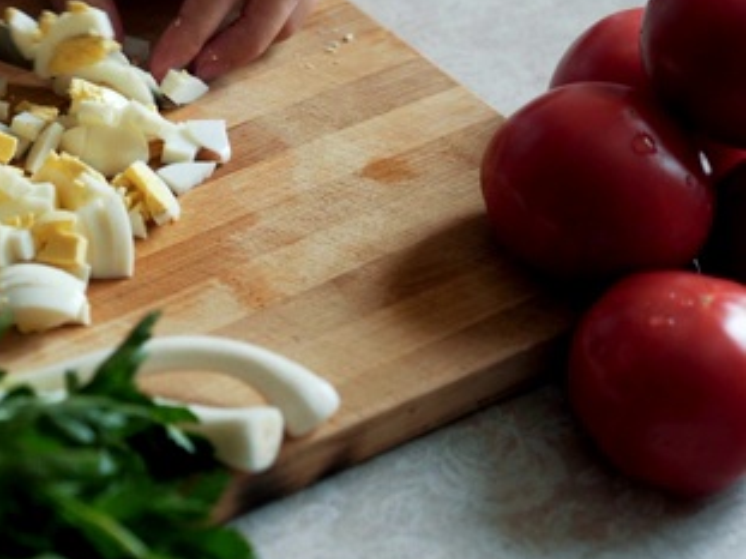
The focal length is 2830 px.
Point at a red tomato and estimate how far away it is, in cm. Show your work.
Pixel: (596, 183)
Edges: (483, 161), (713, 207)
Apparent size = √((713 - 483)² + (207 - 161)²) = 235 px
Real size ≈ 6.5 cm
Depth = focal length × real size / apparent size = 2830 × 6.5 / 235 = 78.3 cm
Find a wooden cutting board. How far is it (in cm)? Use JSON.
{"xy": [233, 267], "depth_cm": 81.5}
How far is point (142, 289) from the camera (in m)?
0.807
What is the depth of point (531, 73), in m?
0.935
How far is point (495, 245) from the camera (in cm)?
82.6
